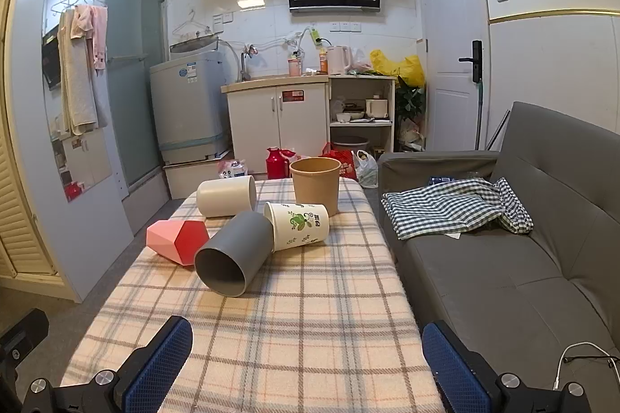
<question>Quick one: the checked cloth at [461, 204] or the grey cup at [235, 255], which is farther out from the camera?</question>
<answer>The checked cloth is more distant.</answer>
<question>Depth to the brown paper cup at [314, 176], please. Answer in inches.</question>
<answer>The camera is 16.7 in from the brown paper cup at [314, 176].</answer>
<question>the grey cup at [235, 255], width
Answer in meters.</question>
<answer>The grey cup at [235, 255]: about 0.066 m.</answer>
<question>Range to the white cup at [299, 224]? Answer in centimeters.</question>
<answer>The white cup at [299, 224] sits about 36.4 cm away.</answer>
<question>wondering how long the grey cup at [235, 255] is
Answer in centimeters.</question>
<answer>around 11.4 cm</answer>
